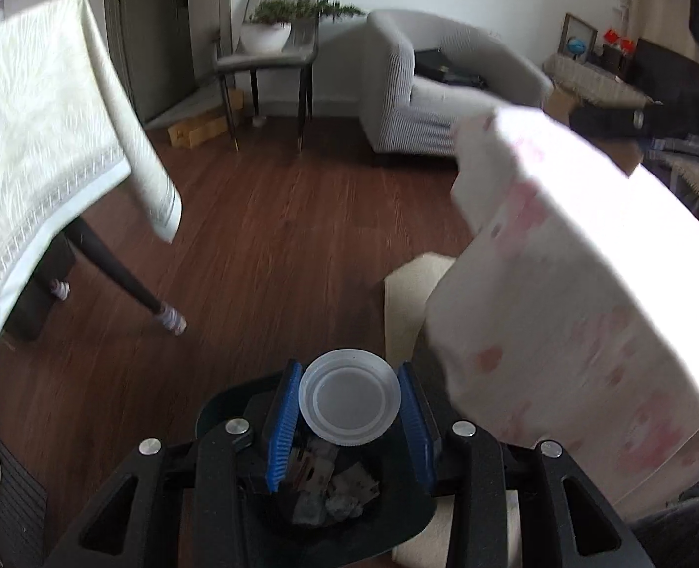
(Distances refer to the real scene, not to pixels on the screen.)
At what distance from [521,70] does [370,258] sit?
1.02 meters

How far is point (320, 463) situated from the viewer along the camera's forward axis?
18.34 inches

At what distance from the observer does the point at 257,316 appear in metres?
0.70

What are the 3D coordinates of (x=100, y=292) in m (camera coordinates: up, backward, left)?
(-0.021, -0.703, 0.764)

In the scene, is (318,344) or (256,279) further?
(256,279)

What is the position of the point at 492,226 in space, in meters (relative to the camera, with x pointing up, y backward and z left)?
(0.040, -0.190, -0.098)

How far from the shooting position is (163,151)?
1266mm

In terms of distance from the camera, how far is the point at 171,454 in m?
0.06

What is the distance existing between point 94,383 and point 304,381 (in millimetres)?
775

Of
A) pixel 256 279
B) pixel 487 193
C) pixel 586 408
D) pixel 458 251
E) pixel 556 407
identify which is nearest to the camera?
pixel 586 408

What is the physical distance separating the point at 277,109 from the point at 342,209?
39.00 inches

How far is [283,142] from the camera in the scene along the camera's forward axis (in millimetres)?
1282

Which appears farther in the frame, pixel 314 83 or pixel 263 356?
pixel 314 83

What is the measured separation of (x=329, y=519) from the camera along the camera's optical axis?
1.331ft

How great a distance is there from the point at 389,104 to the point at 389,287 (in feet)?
2.05

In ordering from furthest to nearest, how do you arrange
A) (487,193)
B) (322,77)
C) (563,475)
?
(322,77) → (487,193) → (563,475)

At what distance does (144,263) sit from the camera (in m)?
0.79

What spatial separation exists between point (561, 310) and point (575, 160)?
18.4 cm

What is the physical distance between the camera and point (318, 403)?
0.12 metres

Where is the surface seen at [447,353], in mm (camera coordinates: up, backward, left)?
(-58, -241, -82)

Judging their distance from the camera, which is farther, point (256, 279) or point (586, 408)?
point (256, 279)

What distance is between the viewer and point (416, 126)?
0.95 m

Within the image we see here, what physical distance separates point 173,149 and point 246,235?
0.91 metres
